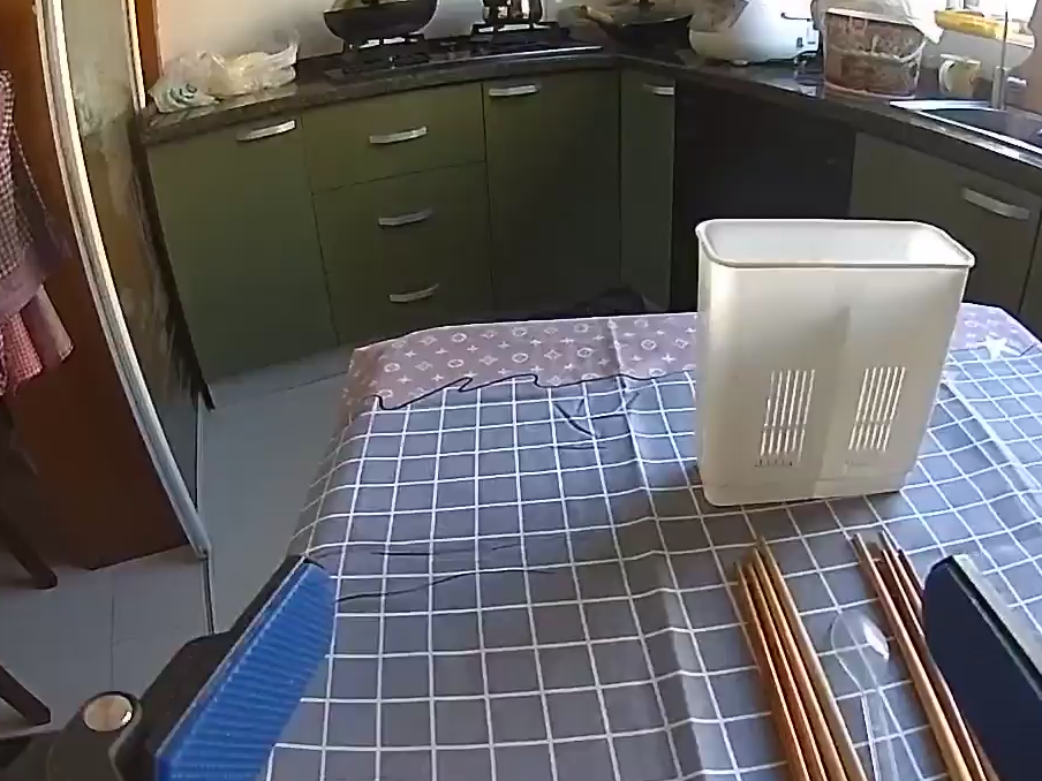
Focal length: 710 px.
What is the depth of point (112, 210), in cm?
109.3
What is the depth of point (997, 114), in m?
1.255
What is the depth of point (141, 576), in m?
1.200
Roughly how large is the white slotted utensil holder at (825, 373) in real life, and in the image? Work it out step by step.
Real size ≈ 16.5 cm
Edges: (834, 497), (835, 220)
Size in the image = sqrt((835 - 834)^2 + (497 - 220)^2) = 277 px
